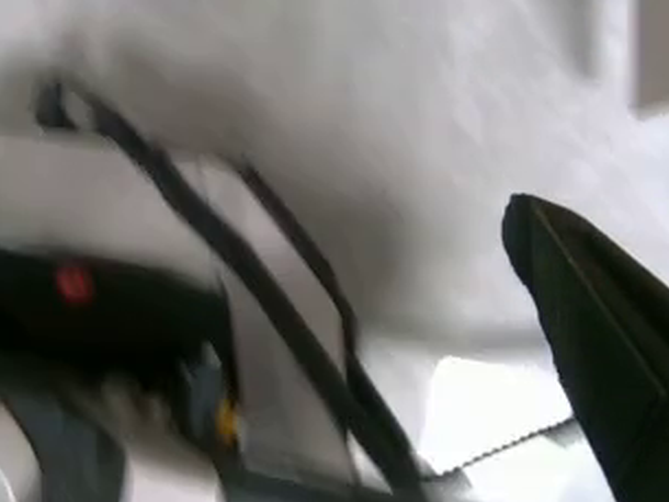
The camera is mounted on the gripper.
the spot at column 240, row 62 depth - 80 cm
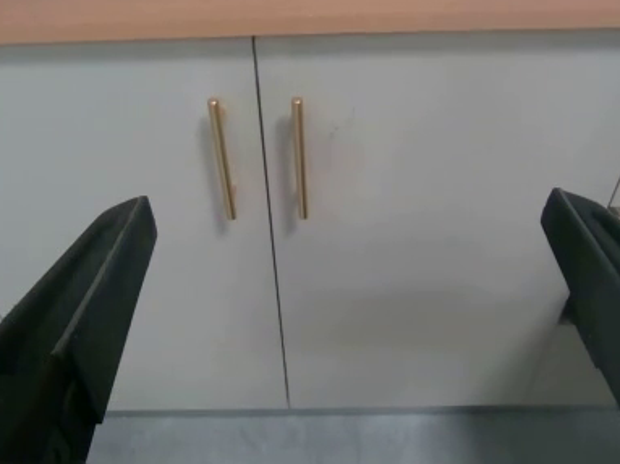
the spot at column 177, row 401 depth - 87 cm
